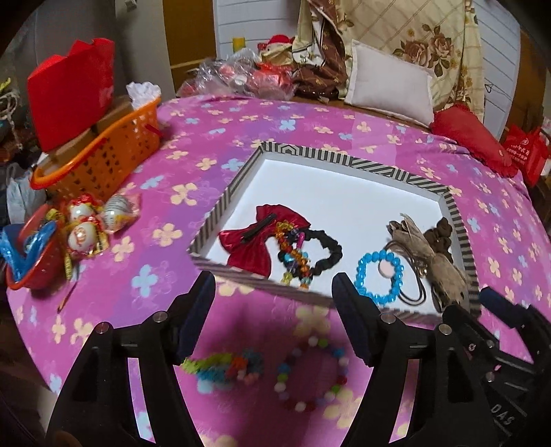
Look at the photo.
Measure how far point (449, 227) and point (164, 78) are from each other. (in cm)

155.0 cm

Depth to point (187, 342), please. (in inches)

2.8 in

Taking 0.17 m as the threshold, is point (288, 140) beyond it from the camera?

yes

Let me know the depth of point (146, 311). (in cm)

18.9 cm

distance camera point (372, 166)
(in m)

0.300 m

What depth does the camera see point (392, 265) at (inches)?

8.3 in

